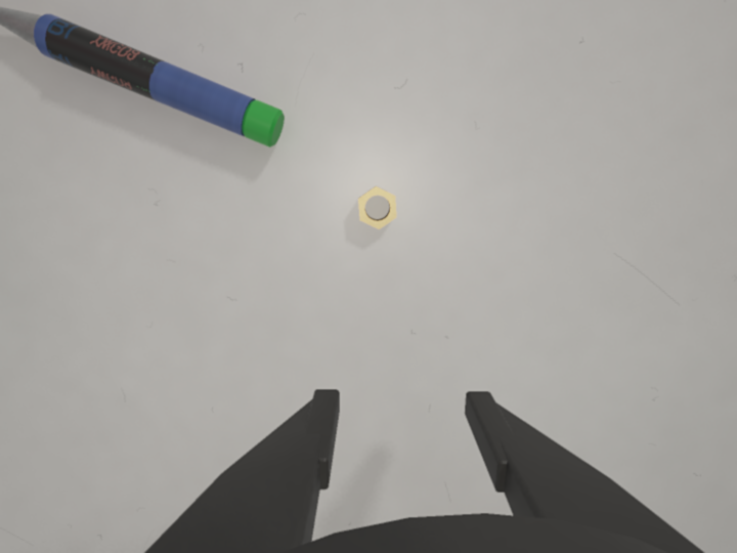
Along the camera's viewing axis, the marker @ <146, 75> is 12.2 centimetres out.
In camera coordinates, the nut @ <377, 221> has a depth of 13.8 centimetres.
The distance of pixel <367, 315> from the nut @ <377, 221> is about 3.8 centimetres.
